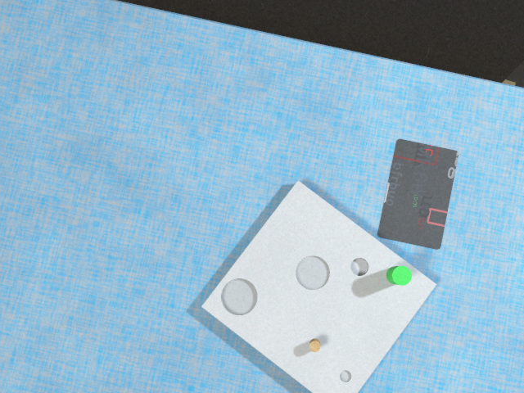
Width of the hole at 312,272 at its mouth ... 0.03 metres
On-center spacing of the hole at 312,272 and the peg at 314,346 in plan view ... 0.06 metres
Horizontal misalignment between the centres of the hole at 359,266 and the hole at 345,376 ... 0.09 metres
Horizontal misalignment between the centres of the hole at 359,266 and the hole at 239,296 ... 0.10 metres
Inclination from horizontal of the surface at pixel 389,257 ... 0 deg
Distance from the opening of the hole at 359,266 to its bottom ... 0.01 metres
